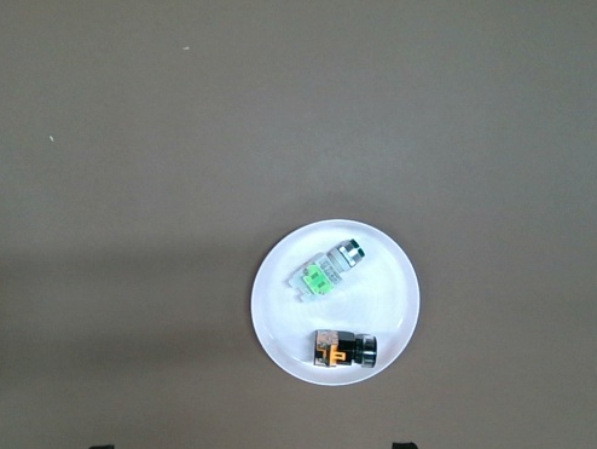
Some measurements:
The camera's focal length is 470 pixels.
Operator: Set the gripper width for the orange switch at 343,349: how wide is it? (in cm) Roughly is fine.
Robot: ~4 centimeters
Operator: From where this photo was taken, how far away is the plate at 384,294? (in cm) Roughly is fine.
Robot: ~52 centimeters
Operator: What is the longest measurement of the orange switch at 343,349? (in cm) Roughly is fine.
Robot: ~7 centimeters
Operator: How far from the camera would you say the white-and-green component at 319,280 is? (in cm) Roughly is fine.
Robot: ~49 centimeters
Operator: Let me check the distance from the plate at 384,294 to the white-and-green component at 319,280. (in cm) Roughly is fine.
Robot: ~8 centimeters
